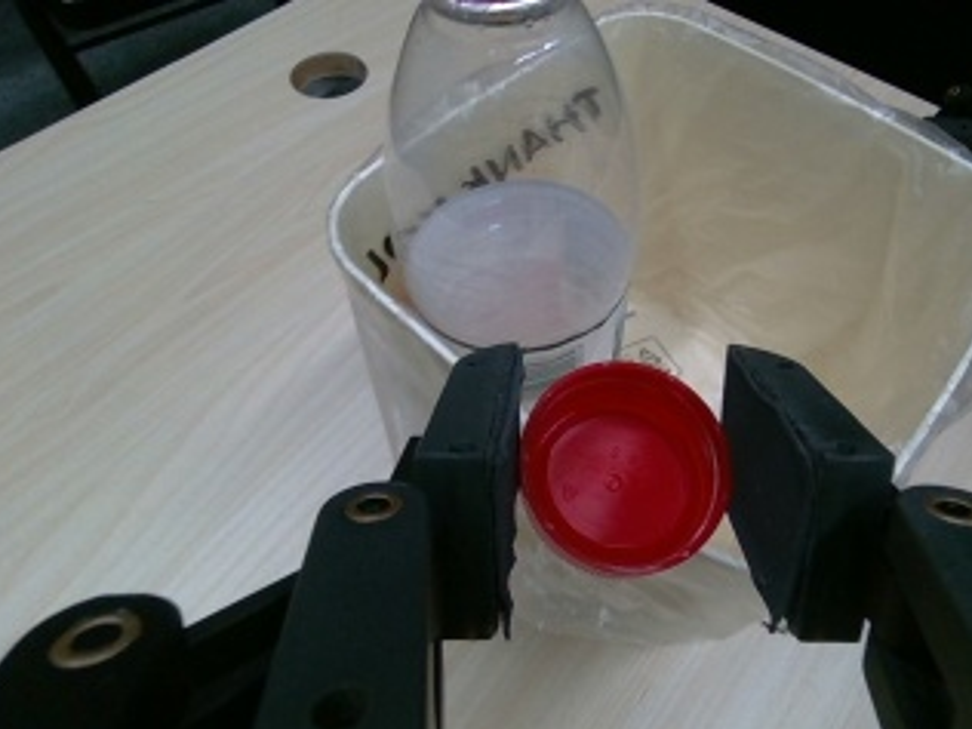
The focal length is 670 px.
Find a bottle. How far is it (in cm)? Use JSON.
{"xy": [509, 152], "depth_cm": 13.7}
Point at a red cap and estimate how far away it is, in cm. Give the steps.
Location: (622, 438)
Edges: (625, 364), (625, 573)
Size in pixels = 573 - 364 = 209 px
Actual size ≈ 2.9 cm
Depth = focal length × actual size / size in pixels = 670 × 2.9 / 209 = 9.3 cm
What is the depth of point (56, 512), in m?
0.28
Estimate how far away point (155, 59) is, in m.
1.35
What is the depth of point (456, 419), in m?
0.08
